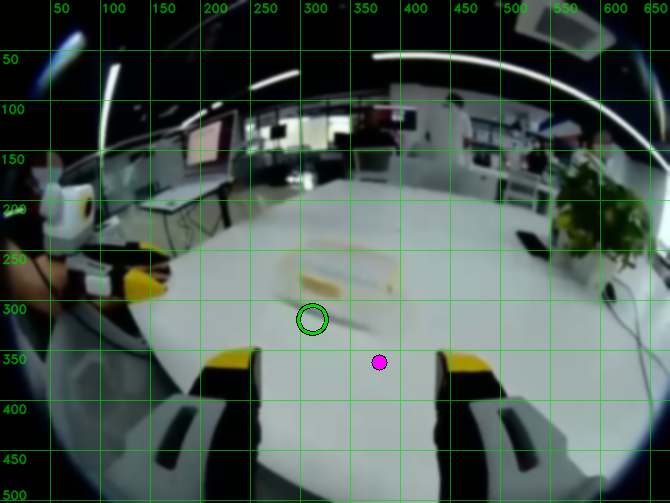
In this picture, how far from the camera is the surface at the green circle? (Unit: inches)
12.7 in
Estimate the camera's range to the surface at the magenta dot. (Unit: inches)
9.9 in
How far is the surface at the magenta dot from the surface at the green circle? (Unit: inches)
4.8 in
